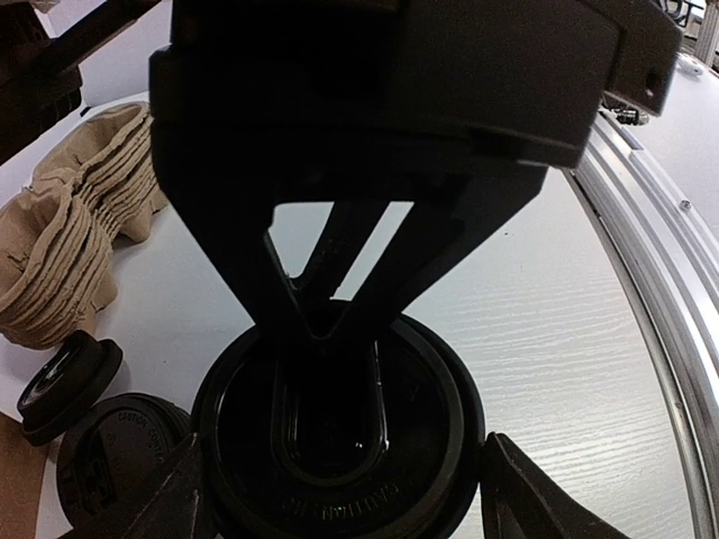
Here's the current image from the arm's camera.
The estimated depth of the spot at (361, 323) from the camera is 9 centimetres.
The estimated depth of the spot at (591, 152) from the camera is 31 centimetres.
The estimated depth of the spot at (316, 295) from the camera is 13 centimetres.
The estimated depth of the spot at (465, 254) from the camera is 8 centimetres.
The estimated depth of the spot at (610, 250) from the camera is 25 centimetres.
